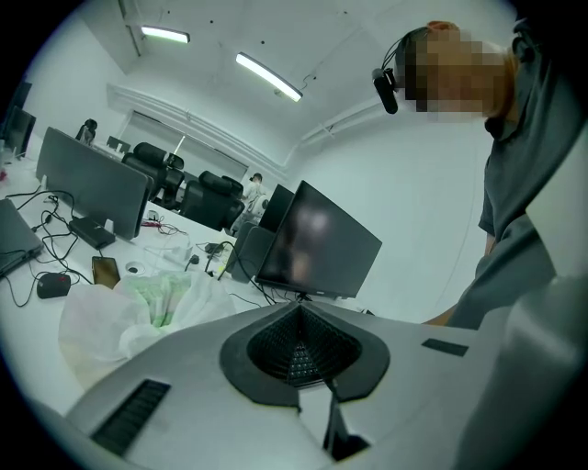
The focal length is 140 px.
Depth comparison between the point at x=229, y=285 and the point at x=387, y=179: which is farther?
Answer: The point at x=387, y=179 lies farther out.
which is nearer, the point at x=331, y=220 or the point at x=234, y=191
Answer: Should be the point at x=331, y=220.
How far back from the lens is the point at x=216, y=141?
Answer: I'd say 2.54 m.
Q: distance between the point at x=393, y=202 and the point at x=234, y=191?
Answer: Around 1.64 m.
The point at x=393, y=202 — depth?
Answer: Somewhere near 1.12 m.
What's the camera depth reading for the point at x=235, y=127?
Answer: Depth: 2.29 m.
distance the point at x=229, y=285 and the point at x=235, y=127
Answer: I'd say 3.15 m.
